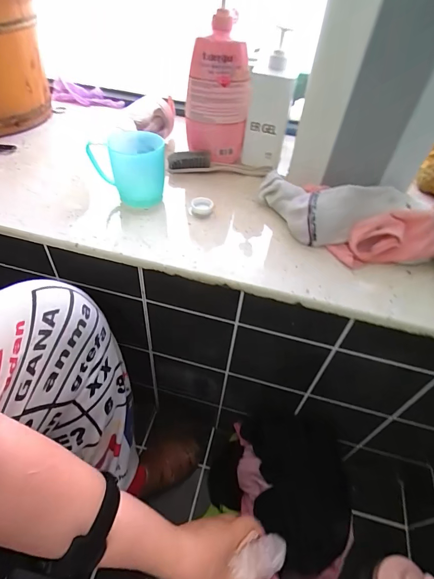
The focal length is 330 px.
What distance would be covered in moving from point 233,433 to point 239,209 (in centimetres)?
51.2

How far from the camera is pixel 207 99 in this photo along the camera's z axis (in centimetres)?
56.9

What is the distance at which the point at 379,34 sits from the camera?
403 mm

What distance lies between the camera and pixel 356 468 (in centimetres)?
73.2

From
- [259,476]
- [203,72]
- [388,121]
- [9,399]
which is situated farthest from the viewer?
[259,476]

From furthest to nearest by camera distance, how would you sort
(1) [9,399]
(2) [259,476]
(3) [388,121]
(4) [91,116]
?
(4) [91,116], (2) [259,476], (3) [388,121], (1) [9,399]

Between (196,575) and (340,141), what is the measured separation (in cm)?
60.5

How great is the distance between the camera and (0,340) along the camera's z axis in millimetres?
370

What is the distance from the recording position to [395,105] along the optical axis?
0.459 metres

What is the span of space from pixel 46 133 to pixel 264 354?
62.6cm

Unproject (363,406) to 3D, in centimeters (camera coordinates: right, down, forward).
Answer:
(25.1, 20.0, 56.4)

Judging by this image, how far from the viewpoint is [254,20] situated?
23.03 inches

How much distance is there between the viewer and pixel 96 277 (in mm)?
507

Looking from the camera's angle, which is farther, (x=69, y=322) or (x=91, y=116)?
(x=91, y=116)

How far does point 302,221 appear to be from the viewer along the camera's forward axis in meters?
0.483

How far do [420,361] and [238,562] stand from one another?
1.140 feet

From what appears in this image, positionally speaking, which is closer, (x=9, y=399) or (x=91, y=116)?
(x=9, y=399)

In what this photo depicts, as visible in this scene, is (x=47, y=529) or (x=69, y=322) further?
(x=69, y=322)

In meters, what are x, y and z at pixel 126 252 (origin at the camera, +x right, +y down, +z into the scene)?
(-0.127, -0.052, 0.463)

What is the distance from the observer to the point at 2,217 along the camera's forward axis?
0.491 metres

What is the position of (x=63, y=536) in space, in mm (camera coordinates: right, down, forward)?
(-140, 225, 300)

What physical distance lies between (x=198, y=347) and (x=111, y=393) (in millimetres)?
161

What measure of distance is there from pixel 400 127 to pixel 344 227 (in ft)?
0.537
